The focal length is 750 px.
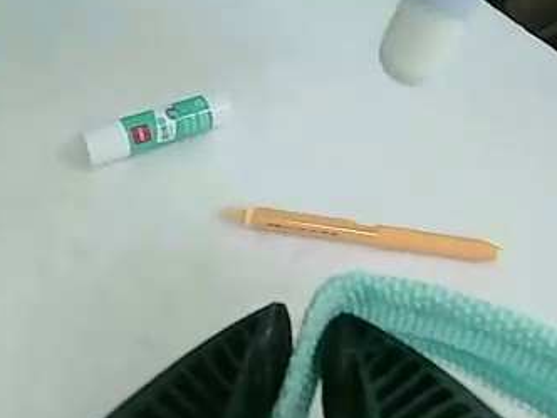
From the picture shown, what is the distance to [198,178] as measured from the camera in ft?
1.03

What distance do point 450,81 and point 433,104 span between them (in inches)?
0.70

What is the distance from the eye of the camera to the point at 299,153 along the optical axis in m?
0.33

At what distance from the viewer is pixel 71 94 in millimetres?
332

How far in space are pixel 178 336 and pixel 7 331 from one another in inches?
2.32

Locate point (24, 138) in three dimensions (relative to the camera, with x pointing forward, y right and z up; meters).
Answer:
(0.317, -0.102, 0.028)

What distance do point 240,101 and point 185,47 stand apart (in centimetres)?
3.9

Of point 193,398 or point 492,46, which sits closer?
point 193,398

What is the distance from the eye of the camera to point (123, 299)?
0.29 meters

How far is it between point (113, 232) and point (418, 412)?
0.21m

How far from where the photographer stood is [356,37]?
36.6cm

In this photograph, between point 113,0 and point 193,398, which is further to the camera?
point 113,0

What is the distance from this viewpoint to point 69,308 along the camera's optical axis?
0.928ft

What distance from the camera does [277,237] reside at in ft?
1.01

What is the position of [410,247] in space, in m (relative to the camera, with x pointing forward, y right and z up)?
(0.309, 0.054, -0.016)

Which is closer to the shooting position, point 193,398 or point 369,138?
point 193,398

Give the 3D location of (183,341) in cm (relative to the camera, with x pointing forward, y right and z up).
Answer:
(28.0, -3.5, -4.9)

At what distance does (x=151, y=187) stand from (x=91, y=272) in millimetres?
43

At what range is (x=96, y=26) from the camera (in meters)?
0.35

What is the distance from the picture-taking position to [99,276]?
290 millimetres

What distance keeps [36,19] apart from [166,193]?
109 mm
